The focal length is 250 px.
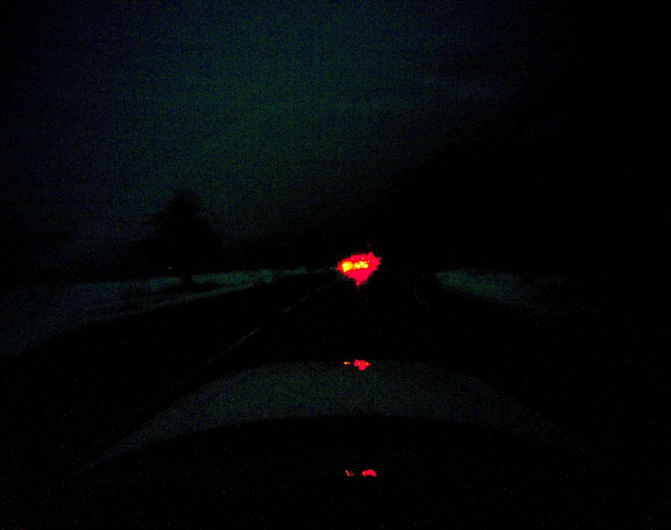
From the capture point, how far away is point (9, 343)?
4.48 metres

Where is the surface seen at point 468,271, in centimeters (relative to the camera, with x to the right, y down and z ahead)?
(1221, 77, 2386)

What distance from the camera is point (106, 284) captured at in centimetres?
762

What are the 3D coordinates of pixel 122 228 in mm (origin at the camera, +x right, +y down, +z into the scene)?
(-6757, -1089, 7800)

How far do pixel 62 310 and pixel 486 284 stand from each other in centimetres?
1872

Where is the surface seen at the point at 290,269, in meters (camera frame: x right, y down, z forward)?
(-6.86, 0.78, 34.33)

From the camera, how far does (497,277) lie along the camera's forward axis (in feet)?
53.5

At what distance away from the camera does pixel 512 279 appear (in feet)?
46.2

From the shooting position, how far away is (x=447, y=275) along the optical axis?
24.0 meters

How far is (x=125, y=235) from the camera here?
311 inches

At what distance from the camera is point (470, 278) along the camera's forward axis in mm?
18075

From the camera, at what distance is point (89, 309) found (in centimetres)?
910

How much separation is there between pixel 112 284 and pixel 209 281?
1333 cm

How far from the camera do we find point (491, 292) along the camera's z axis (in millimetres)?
12491
